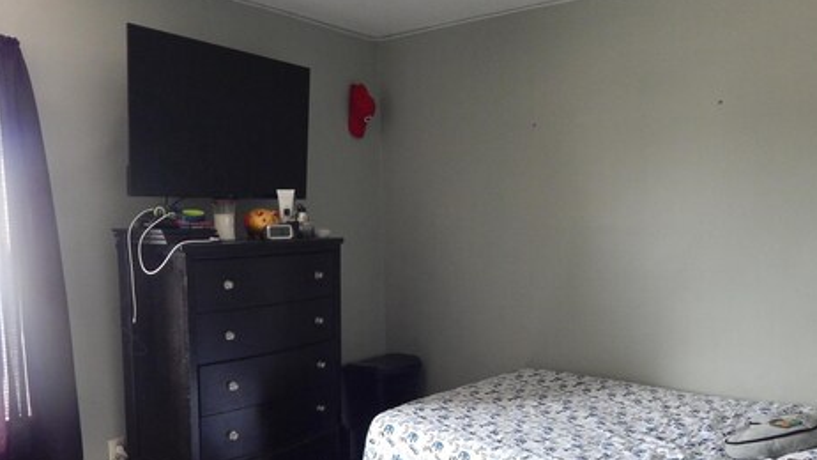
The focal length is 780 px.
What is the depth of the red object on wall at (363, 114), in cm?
425.0
